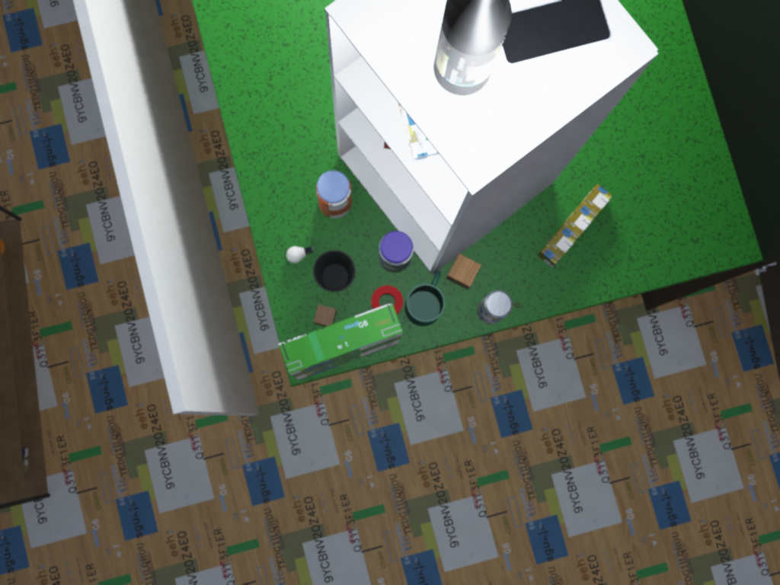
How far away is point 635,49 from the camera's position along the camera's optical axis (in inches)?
52.98

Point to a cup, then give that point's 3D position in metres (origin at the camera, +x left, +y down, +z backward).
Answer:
(334, 270), at (0.112, -0.043, -2.052)

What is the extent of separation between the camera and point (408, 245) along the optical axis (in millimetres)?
1940

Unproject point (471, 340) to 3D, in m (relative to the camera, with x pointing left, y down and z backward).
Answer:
(-0.233, 0.135, -2.928)

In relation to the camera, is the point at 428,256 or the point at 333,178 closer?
the point at 333,178

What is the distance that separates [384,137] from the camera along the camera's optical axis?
1576mm

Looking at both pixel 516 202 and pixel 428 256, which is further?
pixel 428 256

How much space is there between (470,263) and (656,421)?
115.8 cm

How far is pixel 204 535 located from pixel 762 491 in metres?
1.567

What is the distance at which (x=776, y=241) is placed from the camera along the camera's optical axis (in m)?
1.999

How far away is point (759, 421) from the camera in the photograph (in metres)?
2.922

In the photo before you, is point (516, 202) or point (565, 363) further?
point (565, 363)

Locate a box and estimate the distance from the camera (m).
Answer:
[574, 225], 2.034 m

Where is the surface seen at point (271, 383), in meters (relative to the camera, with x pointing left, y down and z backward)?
(0.333, 0.256, -2.898)

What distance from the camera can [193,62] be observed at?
3005 mm

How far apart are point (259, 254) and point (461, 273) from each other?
40.5 centimetres

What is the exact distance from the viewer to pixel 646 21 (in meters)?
2.138

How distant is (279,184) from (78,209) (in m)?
1.096

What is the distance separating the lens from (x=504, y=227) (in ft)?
6.813
